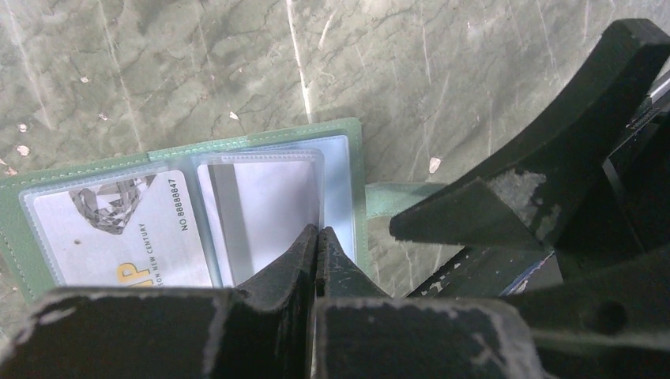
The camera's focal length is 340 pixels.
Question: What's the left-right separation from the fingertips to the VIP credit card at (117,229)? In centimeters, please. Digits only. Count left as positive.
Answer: 8.9

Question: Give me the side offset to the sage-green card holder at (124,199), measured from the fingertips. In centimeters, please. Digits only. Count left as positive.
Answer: 8.5

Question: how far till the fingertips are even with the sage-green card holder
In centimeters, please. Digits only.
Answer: 0.8

